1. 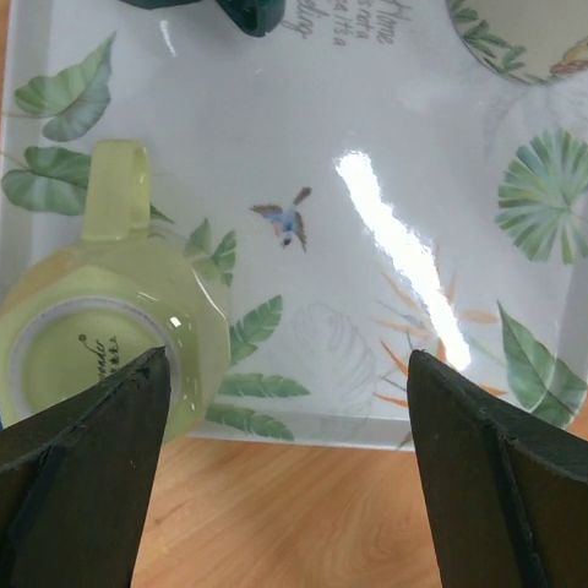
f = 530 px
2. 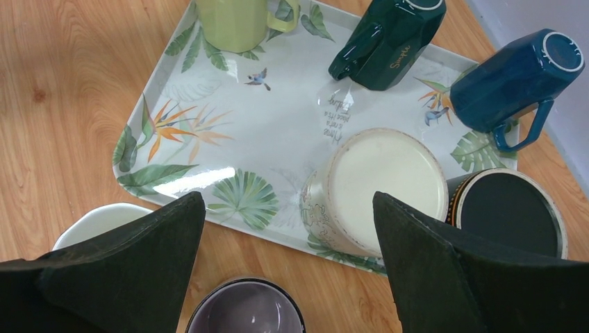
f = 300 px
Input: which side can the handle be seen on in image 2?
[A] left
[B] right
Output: B
